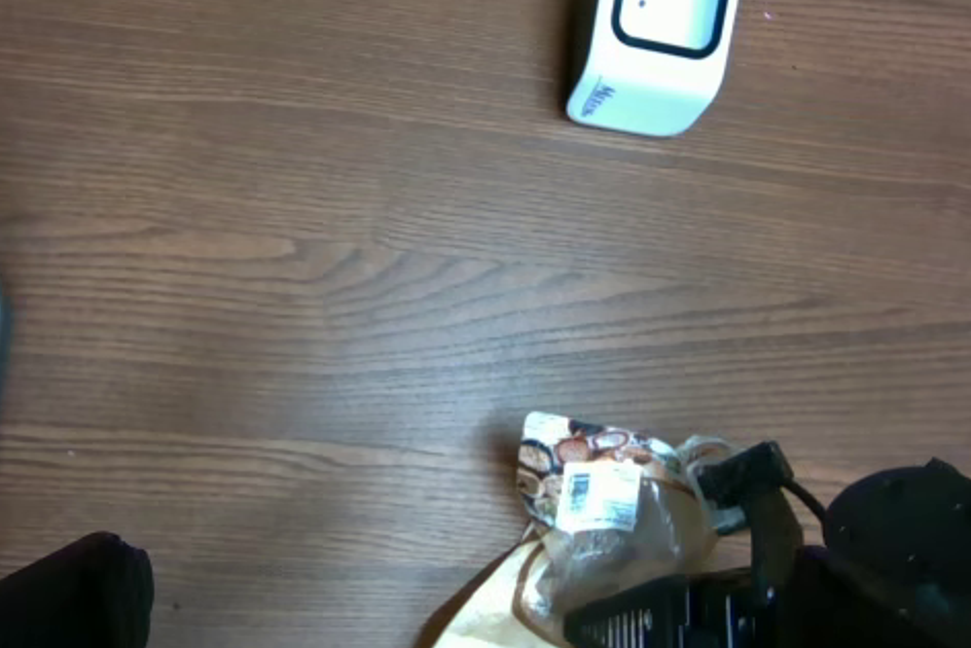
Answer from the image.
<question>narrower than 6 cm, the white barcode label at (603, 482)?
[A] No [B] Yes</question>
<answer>[B] Yes</answer>
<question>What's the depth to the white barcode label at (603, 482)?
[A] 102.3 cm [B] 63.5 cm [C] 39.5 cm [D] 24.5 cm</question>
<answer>[C] 39.5 cm</answer>
